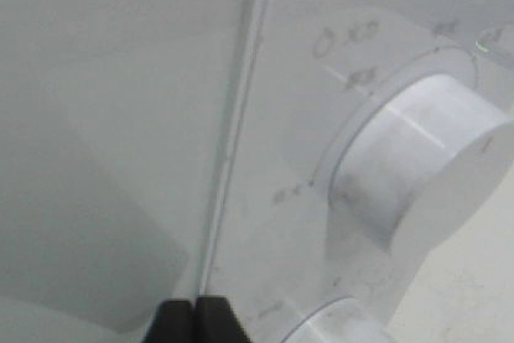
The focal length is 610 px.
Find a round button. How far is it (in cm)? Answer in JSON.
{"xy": [429, 157], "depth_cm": 11.6}
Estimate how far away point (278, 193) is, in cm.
12.5
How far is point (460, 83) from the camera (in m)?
0.13
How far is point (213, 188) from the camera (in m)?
0.11
